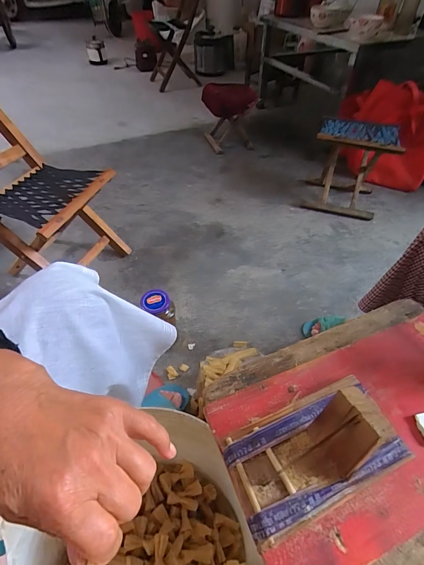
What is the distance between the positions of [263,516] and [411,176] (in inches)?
65.10

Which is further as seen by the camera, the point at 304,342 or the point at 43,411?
the point at 304,342

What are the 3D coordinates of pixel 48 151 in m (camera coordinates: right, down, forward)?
(-0.895, -0.718, 1.674)

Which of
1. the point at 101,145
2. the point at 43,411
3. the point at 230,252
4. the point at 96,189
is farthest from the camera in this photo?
the point at 101,145

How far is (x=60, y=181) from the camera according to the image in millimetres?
878

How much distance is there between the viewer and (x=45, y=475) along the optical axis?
7.11 inches

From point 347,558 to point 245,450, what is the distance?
11.1 centimetres

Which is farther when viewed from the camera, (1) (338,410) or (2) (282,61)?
(2) (282,61)

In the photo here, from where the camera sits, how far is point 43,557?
398 mm

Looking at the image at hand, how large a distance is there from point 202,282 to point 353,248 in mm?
606

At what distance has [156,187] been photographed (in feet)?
4.729

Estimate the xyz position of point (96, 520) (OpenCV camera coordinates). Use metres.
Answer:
(-0.070, 0.143, 0.184)

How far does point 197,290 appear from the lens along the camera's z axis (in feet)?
3.354

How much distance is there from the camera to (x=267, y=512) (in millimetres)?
248

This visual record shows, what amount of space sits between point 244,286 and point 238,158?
0.926 meters

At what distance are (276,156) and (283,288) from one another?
96.6 centimetres

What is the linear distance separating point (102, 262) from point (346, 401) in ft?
3.316

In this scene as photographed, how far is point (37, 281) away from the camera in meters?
0.408

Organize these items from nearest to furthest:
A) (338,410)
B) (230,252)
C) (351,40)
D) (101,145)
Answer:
1. (338,410)
2. (230,252)
3. (351,40)
4. (101,145)

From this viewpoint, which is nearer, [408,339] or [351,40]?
[408,339]

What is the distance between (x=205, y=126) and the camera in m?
1.922

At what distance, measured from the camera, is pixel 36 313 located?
38.0cm

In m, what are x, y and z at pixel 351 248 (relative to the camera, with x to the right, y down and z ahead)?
(0.538, -0.130, 1.174)
